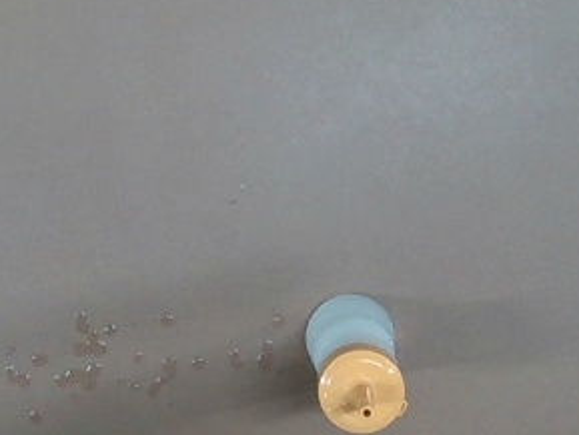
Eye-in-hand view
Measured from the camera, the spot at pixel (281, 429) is 64cm away.
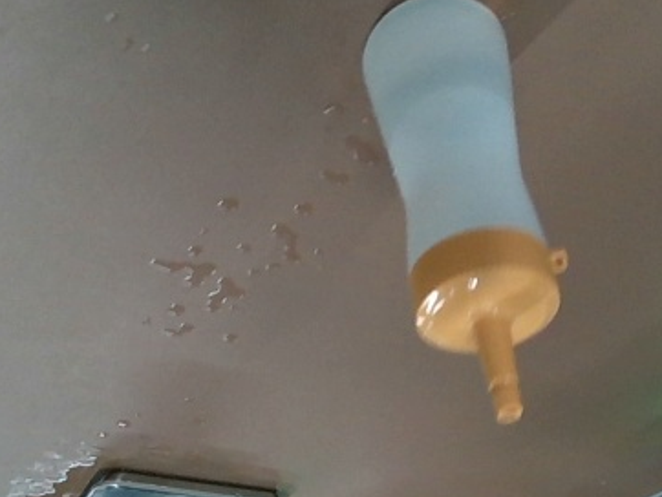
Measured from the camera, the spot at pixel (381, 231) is 46cm away.
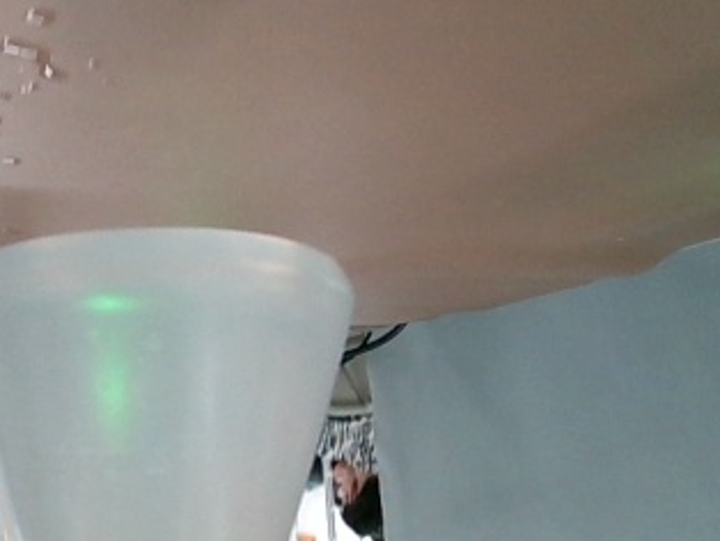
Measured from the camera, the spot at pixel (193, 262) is 12cm away.
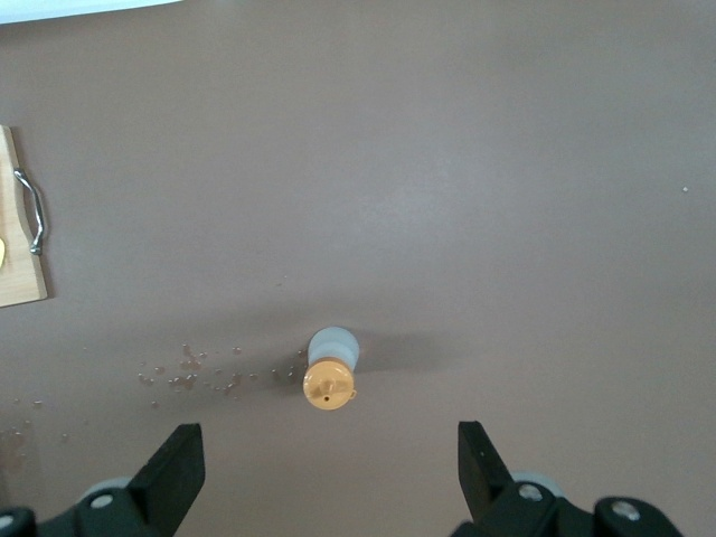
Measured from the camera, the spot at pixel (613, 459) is 64cm away.
